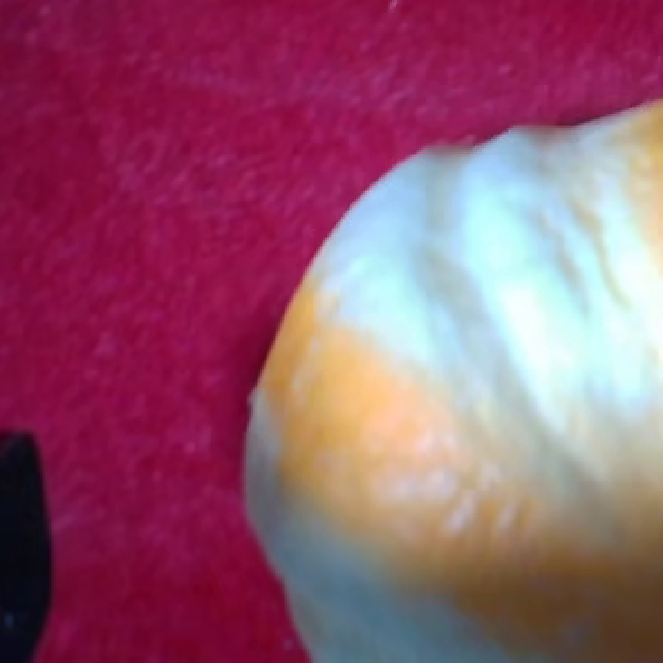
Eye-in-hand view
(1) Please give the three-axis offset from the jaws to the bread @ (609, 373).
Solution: Right 0.013 meters; up 0.025 meters; back 0.014 meters.
